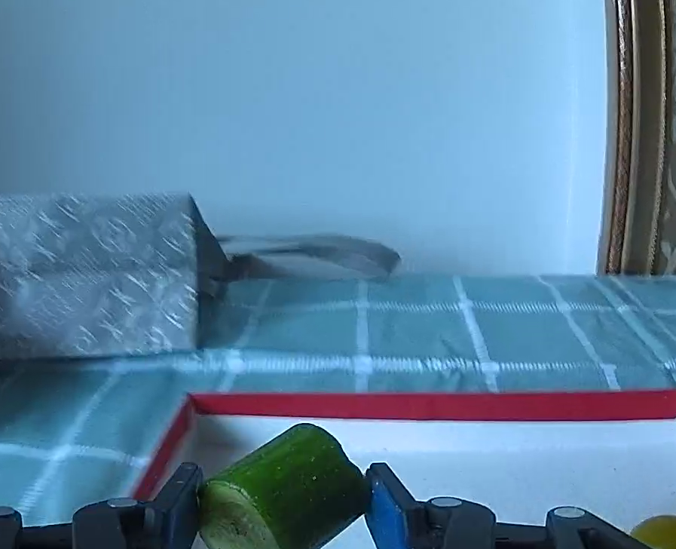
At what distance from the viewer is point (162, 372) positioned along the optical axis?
0.39m

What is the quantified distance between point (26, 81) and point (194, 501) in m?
0.71

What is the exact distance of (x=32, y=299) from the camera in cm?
39.3

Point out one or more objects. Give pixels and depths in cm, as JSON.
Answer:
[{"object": "checked teal cloth", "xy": [515, 320], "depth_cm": 45.3}, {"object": "silver gift bag", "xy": [62, 275], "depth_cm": 39.7}, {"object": "small yellow-green round fruit", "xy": [666, 537], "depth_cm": 19.1}, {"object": "shallow red-rimmed white box", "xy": [440, 404], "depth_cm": 30.1}]

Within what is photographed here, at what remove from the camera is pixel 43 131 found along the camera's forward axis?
2.163ft

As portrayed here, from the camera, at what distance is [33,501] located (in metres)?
0.26

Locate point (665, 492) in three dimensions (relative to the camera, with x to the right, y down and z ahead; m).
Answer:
(0.182, 0.110, 0.252)

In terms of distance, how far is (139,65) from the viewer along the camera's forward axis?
2.085 feet

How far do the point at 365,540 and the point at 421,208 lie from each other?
1.652 feet

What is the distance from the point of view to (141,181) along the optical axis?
68.5 centimetres

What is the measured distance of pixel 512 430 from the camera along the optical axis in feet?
0.97

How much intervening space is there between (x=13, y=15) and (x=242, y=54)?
1.061ft

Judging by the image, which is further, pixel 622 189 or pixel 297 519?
pixel 622 189

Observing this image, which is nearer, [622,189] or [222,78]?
[622,189]

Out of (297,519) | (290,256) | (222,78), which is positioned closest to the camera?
(297,519)

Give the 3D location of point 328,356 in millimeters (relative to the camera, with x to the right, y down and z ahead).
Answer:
(-7, 59, 405)

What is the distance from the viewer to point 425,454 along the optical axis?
11.66 inches

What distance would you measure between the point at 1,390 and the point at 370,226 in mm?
468
